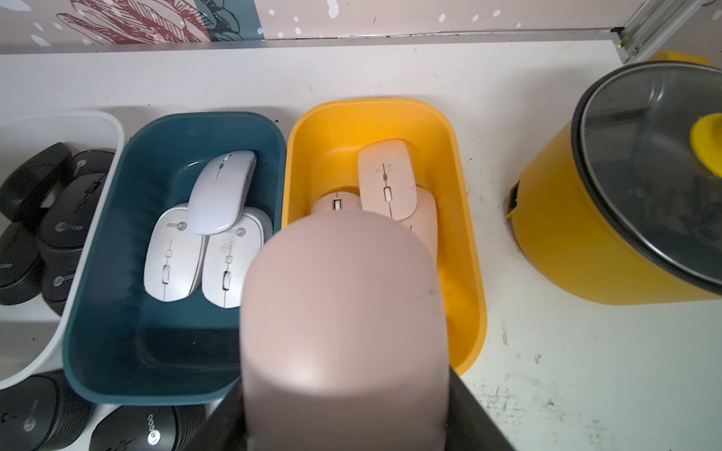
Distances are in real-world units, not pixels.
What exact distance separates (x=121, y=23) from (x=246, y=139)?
1.100 feet

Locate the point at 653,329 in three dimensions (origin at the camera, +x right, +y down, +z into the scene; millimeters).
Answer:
(281, 93, 281)

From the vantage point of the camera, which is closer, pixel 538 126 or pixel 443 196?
pixel 443 196

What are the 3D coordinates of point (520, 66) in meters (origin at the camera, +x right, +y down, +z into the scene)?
(0.220, -0.206, 0.388)

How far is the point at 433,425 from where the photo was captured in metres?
0.07

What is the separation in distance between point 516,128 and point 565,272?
0.18 metres

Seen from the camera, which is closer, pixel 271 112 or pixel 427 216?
pixel 427 216

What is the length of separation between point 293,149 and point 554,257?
0.26 meters

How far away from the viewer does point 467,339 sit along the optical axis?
224 mm

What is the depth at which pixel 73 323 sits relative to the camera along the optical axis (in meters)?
0.21

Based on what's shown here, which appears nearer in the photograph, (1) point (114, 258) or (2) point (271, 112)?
(1) point (114, 258)

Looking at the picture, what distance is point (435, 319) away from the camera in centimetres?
7.0

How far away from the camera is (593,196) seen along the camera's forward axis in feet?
0.62

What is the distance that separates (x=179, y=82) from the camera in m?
0.38

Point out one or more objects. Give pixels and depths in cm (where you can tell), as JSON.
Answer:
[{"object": "pink mouse", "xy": [342, 316]}, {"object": "yellow bin", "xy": [466, 230], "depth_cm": 24.2}]

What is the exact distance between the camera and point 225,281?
265 millimetres

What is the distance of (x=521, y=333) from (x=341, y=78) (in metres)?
0.36

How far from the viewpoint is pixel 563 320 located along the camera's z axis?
0.28m
